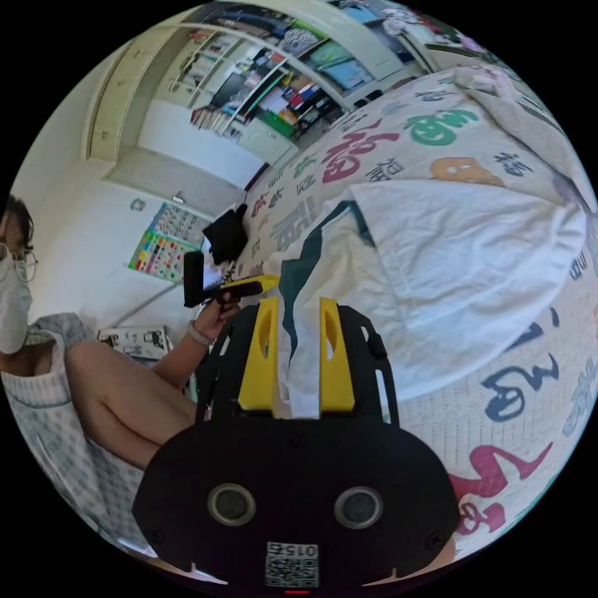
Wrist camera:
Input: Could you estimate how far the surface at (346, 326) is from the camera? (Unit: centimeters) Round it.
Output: About 9 cm.
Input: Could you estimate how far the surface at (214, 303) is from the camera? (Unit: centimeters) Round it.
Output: About 33 cm.
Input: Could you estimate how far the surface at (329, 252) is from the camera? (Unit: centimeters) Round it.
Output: About 30 cm.
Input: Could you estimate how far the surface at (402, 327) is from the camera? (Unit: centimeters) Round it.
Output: About 20 cm.
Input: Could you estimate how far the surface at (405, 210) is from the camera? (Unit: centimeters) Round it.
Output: About 22 cm.
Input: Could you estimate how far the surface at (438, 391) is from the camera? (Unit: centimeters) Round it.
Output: About 15 cm.
